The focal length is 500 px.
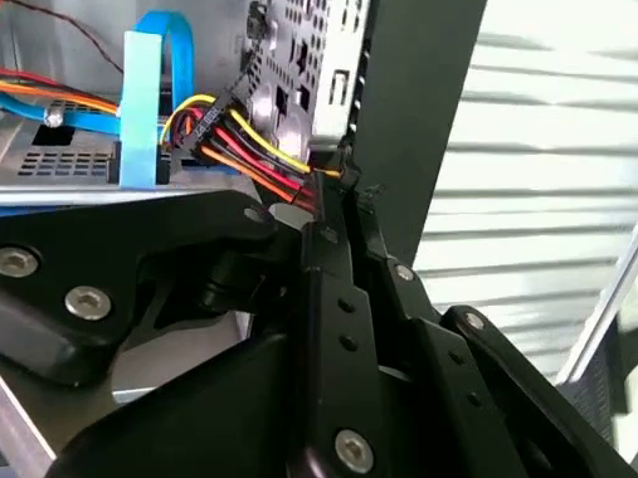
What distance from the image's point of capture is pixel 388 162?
0.566ft

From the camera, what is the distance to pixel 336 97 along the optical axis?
0.523 feet

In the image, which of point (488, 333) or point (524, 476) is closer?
point (524, 476)

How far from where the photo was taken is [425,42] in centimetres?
15.5

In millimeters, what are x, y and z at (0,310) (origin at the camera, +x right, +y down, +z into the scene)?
(-42, 9, 64)

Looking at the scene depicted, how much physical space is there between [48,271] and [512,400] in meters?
0.092

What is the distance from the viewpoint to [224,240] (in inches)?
4.09

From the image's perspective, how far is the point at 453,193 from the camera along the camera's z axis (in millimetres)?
414

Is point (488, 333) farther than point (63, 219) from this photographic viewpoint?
Yes

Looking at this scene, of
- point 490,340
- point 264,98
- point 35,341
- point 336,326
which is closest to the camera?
point 35,341

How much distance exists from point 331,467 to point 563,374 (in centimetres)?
64.0

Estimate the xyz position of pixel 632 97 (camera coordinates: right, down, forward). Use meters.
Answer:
(0.256, -0.116, 0.416)

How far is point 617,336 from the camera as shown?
79.5cm

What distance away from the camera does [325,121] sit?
16.2cm

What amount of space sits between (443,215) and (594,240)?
0.185 meters

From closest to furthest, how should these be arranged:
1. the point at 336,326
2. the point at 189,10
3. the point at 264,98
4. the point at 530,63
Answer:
the point at 336,326, the point at 264,98, the point at 189,10, the point at 530,63

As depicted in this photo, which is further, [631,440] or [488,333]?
[631,440]

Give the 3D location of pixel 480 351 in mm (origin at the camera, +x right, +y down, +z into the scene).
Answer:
(36, 25, 112)

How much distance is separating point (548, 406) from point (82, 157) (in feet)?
0.610

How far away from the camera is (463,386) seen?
87 mm

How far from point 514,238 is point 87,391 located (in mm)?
448

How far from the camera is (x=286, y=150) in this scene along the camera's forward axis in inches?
7.98

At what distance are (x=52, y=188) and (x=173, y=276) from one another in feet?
0.331
